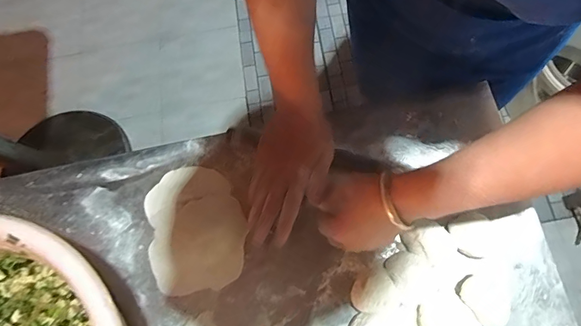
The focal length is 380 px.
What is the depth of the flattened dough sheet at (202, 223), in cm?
44.9
